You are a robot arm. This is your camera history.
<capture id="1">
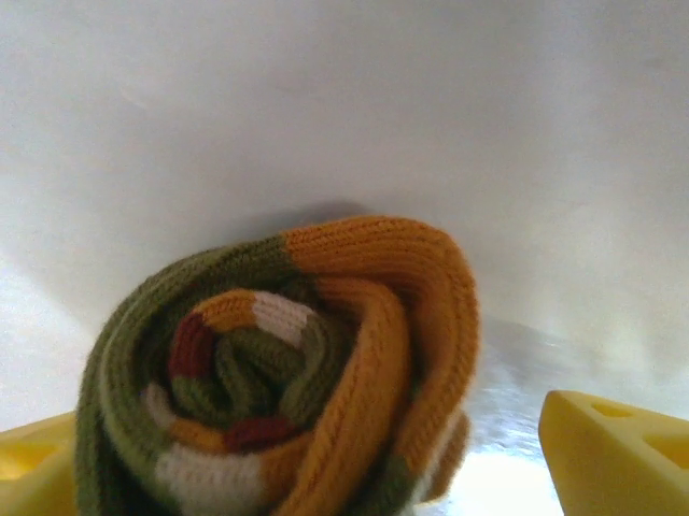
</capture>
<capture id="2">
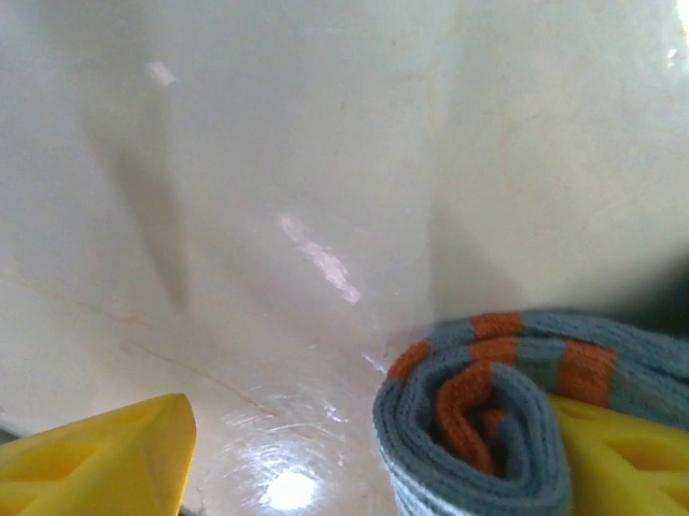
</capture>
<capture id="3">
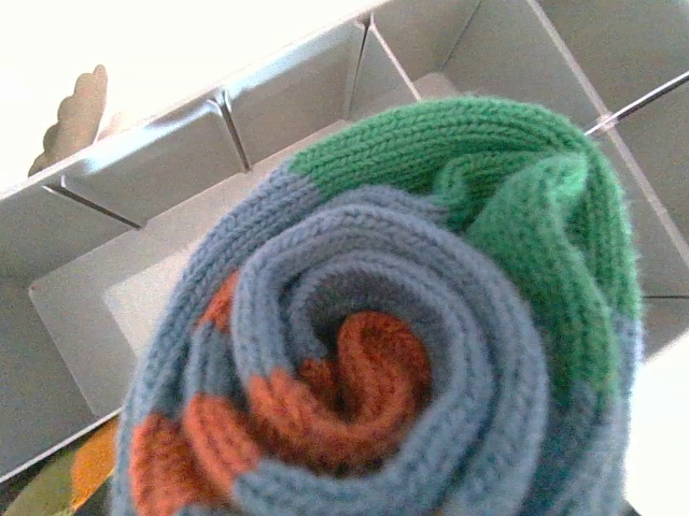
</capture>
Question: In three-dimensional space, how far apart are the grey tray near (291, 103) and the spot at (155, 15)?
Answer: around 4.3 inches

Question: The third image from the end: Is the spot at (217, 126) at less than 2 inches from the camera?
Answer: no

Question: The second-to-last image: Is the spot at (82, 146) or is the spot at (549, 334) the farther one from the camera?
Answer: the spot at (549, 334)

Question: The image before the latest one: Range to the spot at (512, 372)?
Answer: around 3.1 inches

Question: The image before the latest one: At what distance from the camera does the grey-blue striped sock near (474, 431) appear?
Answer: around 3.1 inches

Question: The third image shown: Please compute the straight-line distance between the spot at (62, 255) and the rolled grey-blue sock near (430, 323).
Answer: around 7.6 inches

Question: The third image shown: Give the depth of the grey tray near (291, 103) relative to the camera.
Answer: around 6.9 inches

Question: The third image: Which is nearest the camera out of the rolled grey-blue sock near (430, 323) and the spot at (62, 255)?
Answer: the rolled grey-blue sock near (430, 323)

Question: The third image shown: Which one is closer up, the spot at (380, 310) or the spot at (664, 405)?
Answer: the spot at (380, 310)

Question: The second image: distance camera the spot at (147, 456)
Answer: around 3.0 inches

